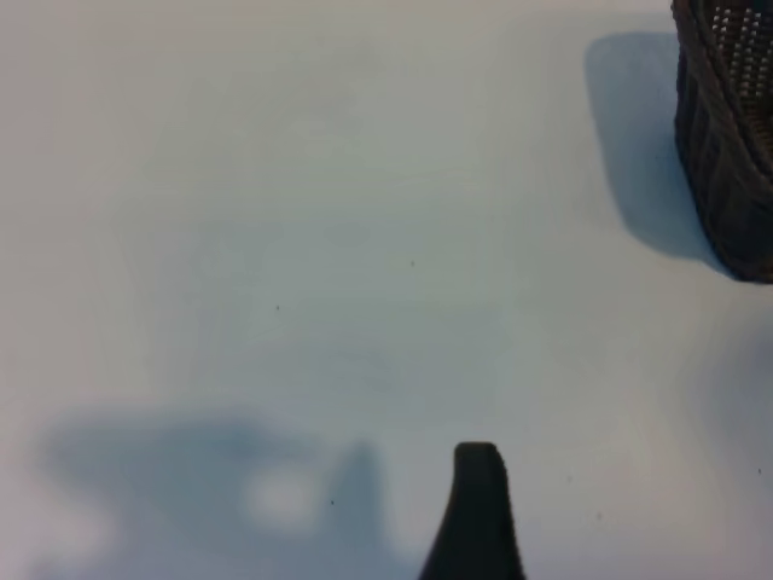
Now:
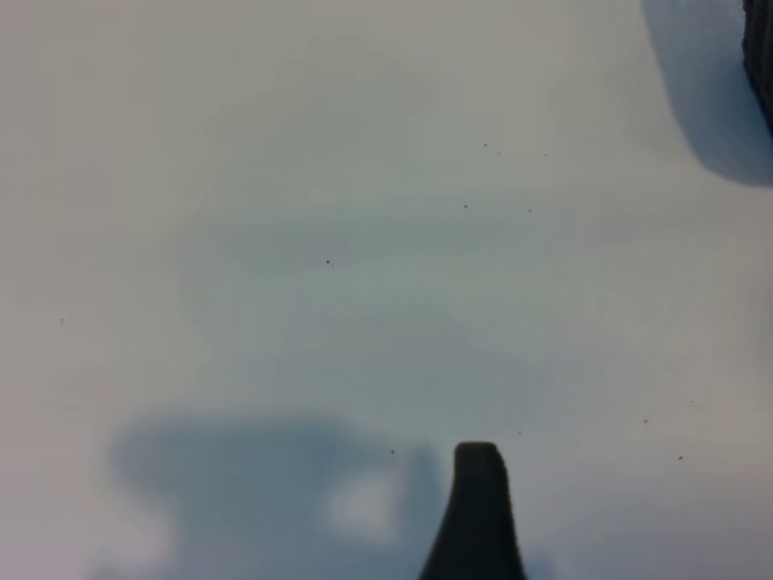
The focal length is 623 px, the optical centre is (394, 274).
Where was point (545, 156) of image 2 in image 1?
[492, 216]
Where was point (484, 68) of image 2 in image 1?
[441, 127]
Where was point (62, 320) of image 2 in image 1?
[17, 359]
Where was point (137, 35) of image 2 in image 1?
[104, 71]
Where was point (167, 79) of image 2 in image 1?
[133, 118]
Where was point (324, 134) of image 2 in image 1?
[285, 183]
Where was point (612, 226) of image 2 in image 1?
[550, 287]
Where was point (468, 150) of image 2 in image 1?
[421, 207]
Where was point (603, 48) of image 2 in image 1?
[550, 115]
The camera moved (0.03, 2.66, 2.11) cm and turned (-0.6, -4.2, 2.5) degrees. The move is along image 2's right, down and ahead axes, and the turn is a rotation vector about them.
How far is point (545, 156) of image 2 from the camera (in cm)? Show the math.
Match in image 1: (492, 216)
Lens distortion: small
Without the rotation = (492, 216) rotated by (0.6, 4.2, -2.5) degrees = (537, 203)
Disparity in y = 203 - 156 = 47 px
Pixels from centre = 203 - 274 = -71 px
Depth = (focal length * move down - pixels from centre * move ahead) / disparity = (623 * 2.66 - (-71) * 2.11) / 47 = (1657.18 - (-149.81)) / 47 = 1806.99 / 47 = 38.4 cm
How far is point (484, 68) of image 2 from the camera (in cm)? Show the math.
Match in image 1: (441, 127)
Lens distortion: small
Without the rotation = (441, 127) rotated by (0.6, 4.2, -2.5) degrees = (481, 116)
Disparity in y = 116 - 68 = 48 px
Pixels from centre = 116 - 274 = -158 px
Depth = (focal length * move down - pixels from centre * move ahead) / disparity = (623 * 2.66 - (-158) * 2.11) / 48 = (1657.18 - (-333.38)) / 48 = 1990.56 / 48 = 41.5 cm
